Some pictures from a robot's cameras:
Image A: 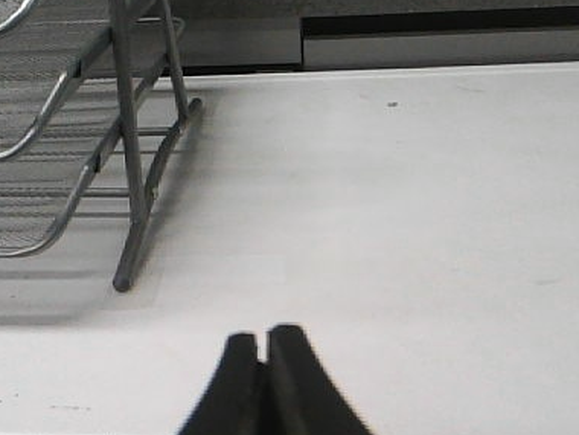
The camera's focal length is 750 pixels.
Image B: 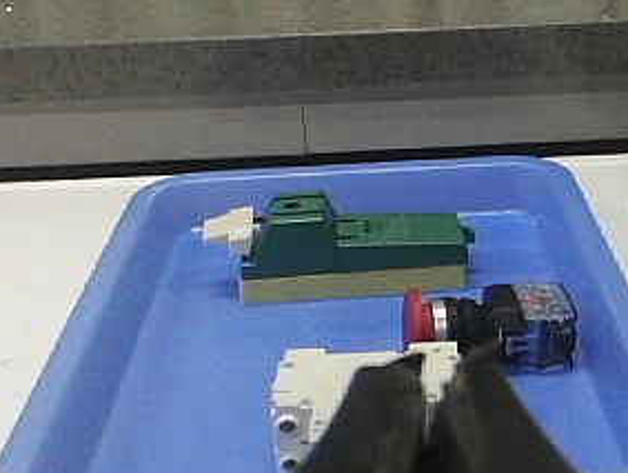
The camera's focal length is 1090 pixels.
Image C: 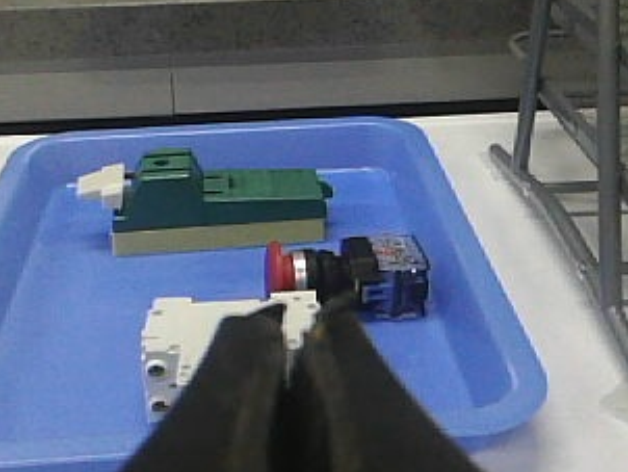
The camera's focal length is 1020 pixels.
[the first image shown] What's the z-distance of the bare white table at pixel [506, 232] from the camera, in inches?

It's roughly 19.0 inches from the lens.

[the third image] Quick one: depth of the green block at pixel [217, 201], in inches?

Somewhere near 21.9 inches.

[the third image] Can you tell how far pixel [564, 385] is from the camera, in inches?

18.0 inches from the camera.

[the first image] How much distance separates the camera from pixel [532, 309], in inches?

16.4 inches, roughly.

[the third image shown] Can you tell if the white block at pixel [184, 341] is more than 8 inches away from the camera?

yep

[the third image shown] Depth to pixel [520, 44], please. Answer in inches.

It's roughly 26.6 inches from the lens.

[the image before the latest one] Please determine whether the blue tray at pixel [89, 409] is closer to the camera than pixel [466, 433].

nope

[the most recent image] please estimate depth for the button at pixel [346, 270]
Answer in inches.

19.4 inches or so.

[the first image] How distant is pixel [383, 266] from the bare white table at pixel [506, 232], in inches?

3.4 inches

